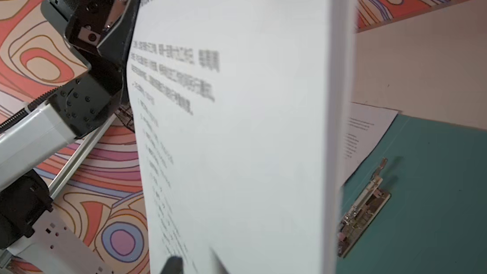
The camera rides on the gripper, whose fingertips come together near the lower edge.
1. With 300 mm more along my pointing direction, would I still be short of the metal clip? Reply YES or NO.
NO.
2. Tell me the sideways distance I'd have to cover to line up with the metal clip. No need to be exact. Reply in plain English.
188 mm to the right or so.
